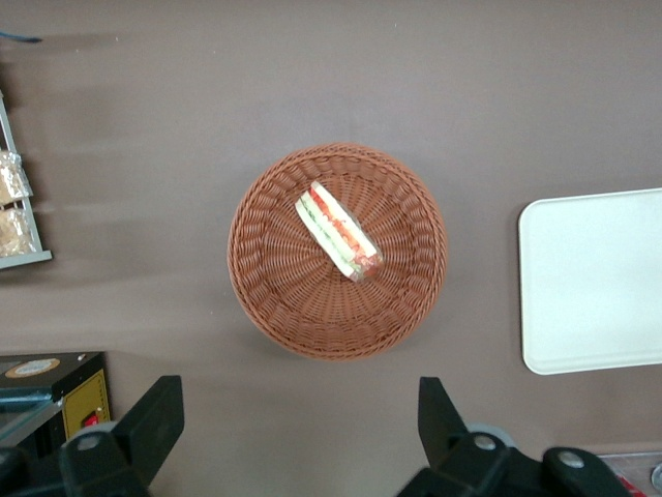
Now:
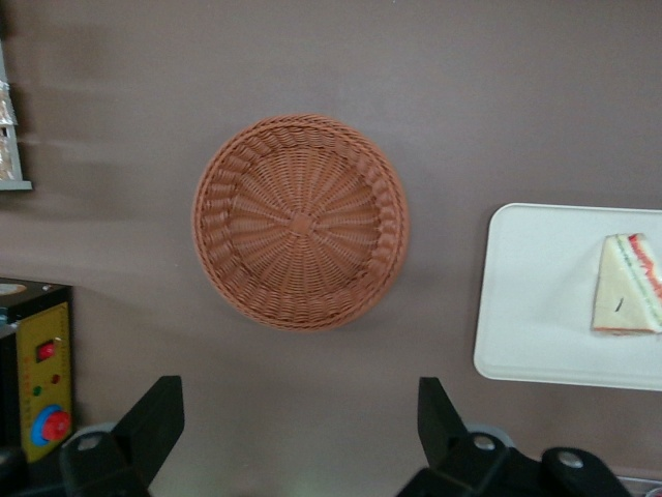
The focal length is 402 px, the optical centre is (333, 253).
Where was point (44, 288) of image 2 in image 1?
[79, 358]
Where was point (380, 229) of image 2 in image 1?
[414, 245]
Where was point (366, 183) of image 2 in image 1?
[395, 202]
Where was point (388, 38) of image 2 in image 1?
[395, 60]
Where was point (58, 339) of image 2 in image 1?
[99, 409]
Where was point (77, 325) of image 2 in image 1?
[114, 391]
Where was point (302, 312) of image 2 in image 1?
[350, 339]
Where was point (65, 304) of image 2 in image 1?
[101, 372]
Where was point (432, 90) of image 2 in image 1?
[445, 104]
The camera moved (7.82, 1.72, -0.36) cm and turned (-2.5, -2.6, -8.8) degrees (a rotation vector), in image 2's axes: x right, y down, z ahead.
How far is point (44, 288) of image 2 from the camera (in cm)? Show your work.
Match in image 1: (79, 358)
Lens distortion: small
Without the rotation = (79, 358) rotated by (2.5, 2.6, 8.8) degrees = (95, 300)
Shift in x = 95 - 44 = 51 px
Pixels from centre = 95 - 333 = -238 px
Depth = (focal length × move right - pixels from centre × move ahead) / shift = (402 × 7.82 - (-238) × (-0.36)) / 51 = (3143.64 - 85.68) / 51 = 3057.96 / 51 = 60.0 cm
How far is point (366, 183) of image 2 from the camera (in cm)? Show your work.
Match in image 1: (395, 202)
Lens distortion: small
Without the rotation = (395, 202) rotated by (2.5, 2.6, 8.8) degrees = (423, 195)
Shift in x = 423 - 366 = 57 px
Pixels from centre = 423 - 333 = 90 px
Depth = (focal length × move right - pixels from centre × move ahead) / shift = (402 × 7.82 - 90 × (-0.36)) / 57 = (3143.64 - (-32.4)) / 57 = 3176.04 / 57 = 55.7 cm
